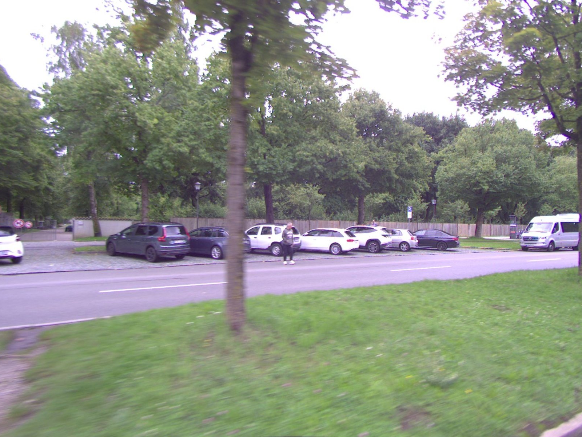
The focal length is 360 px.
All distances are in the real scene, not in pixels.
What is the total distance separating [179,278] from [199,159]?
1186 cm

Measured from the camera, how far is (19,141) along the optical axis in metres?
32.7

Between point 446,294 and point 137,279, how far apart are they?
7542 mm

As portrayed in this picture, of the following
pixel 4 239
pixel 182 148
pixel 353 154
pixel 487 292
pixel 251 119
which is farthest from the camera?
pixel 353 154

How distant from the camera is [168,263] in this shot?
46.8 ft

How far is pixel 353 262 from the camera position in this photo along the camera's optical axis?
14.5 meters

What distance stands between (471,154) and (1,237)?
114 ft

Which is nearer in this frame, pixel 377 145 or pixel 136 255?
pixel 136 255

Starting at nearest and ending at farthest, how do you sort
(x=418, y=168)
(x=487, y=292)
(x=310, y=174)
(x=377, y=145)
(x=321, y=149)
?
(x=487, y=292), (x=321, y=149), (x=310, y=174), (x=377, y=145), (x=418, y=168)

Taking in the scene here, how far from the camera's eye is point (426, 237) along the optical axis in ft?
83.2

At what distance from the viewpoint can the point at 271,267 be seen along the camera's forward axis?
41.7 feet

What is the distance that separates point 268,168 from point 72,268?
9.92m

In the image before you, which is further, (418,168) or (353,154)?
(418,168)

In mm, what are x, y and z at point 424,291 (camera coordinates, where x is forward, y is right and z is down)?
(6405, 2411, 1261)

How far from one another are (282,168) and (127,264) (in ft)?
30.7

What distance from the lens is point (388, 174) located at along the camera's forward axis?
2435 cm

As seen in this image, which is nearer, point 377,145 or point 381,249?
point 381,249

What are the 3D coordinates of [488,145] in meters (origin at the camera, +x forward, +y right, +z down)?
(36.55, 20.34, -7.18)

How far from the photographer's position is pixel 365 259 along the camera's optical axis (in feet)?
51.6

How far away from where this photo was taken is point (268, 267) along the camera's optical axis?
41.4 feet

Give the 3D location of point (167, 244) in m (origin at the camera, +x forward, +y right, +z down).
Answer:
(15.60, -5.36, 1.07)

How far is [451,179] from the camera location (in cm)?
3452

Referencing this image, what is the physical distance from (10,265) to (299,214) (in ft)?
92.7
